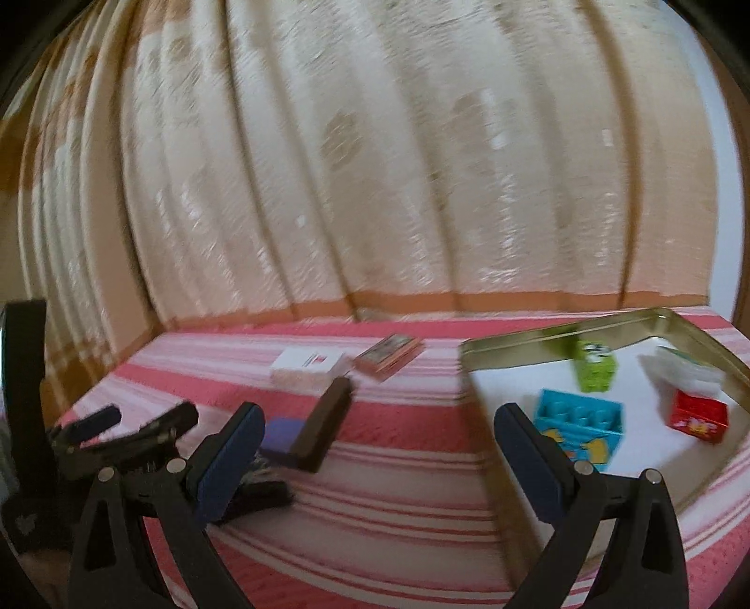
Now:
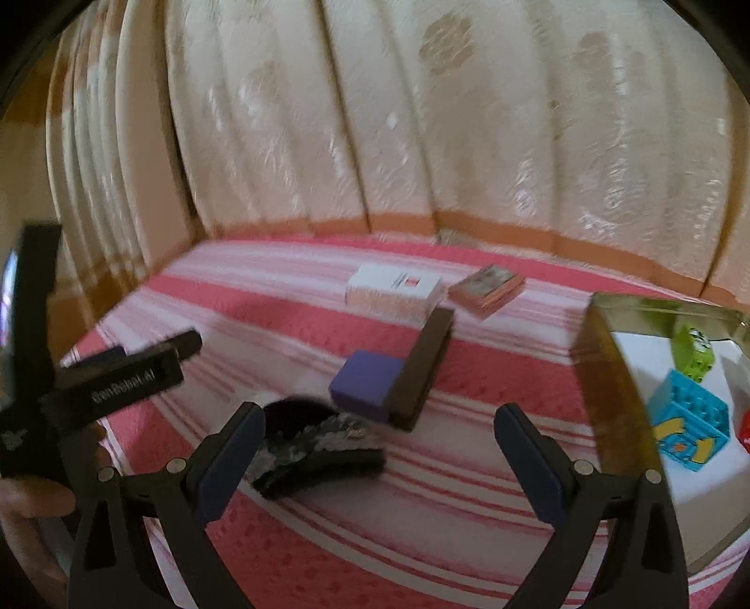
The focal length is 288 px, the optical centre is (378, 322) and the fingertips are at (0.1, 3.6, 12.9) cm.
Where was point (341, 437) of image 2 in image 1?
[257, 474]
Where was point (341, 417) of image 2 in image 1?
[257, 460]
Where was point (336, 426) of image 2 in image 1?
[253, 466]
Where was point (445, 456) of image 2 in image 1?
[342, 489]
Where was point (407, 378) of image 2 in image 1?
[306, 432]
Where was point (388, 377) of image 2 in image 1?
[295, 433]
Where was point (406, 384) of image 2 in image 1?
[305, 436]
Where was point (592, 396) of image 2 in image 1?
[473, 430]
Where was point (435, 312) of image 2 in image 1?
[334, 381]
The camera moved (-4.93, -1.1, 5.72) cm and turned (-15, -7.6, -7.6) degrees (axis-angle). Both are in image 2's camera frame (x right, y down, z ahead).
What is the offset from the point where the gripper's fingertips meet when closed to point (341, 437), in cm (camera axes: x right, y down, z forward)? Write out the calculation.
Same point in image 1: (257, 474)
Lens distortion: too large to triangulate
Depth: about 13.0 cm
Right of the camera: about -1.7 cm
Down from the camera: about 5.5 cm
Offset = (right, down, depth) - fingertips = (-1.7, 5.5, 13.0) - (0.1, 3.6, 12.9) = (-1.8, 1.9, 0.1) cm
Between the fingers? no
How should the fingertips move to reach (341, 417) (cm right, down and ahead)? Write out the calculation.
Same point in image 1: (257, 460)
Lens distortion: too large to triangulate
Depth: about 13.6 cm
Right of the camera: about -1.8 cm
Down from the camera: about 4.7 cm
Offset = (right, down, depth) - fingertips = (-1.8, 4.7, 13.6) - (0.1, 3.6, 12.9) = (-1.9, 1.1, 0.7) cm
Between the fingers? maybe
